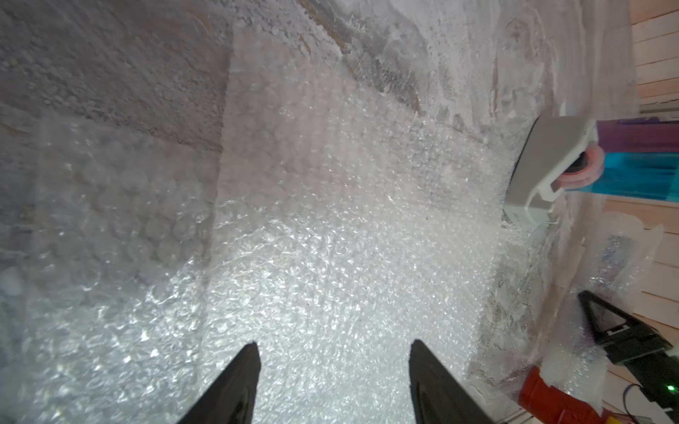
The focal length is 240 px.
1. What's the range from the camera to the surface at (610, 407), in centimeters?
52.8
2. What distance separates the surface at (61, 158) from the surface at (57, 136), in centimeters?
0.7
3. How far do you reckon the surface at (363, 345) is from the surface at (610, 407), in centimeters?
73.8
